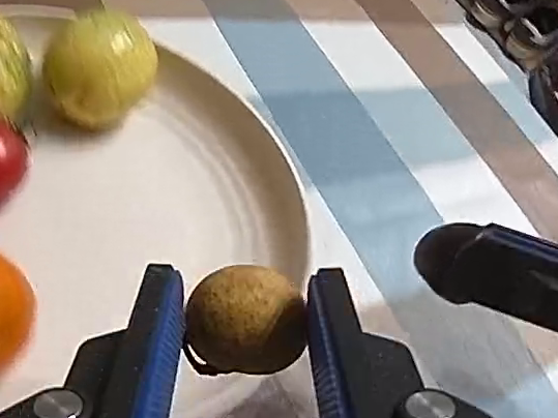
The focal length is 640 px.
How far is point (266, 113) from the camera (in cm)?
37.0
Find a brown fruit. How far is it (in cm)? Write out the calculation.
Position in the image: (243, 318)
Opposite edges: (245, 265), (245, 375)
Apparent span = 375 - 265 = 110 px
Physical span: about 2.4 cm
Depth = focal length * physical span / apparent span = 640 * 2.4 / 110 = 14.0 cm
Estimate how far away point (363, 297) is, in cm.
29.6
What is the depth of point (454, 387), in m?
0.27
